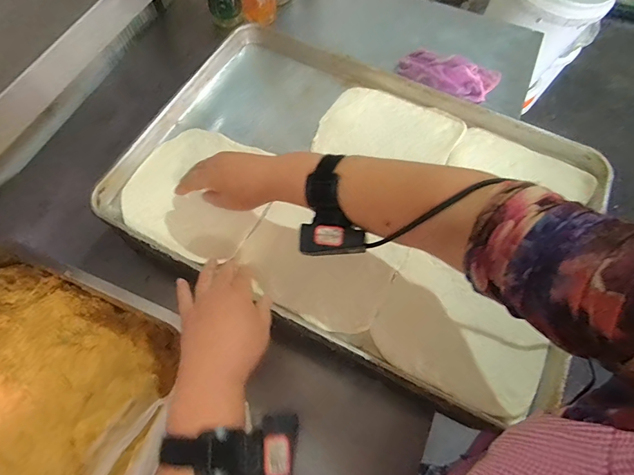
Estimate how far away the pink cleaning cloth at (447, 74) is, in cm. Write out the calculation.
Edge pixels: (404, 56), (492, 90)
True size ~ 18.5 cm
Size in pixels = sqrt((492 - 404)**2 + (90 - 56)**2) = 94 px
Focal length ~ 380 px
Depth = focal length * true size / size in pixels = 380 * 18.5 / 94 = 74.8 cm
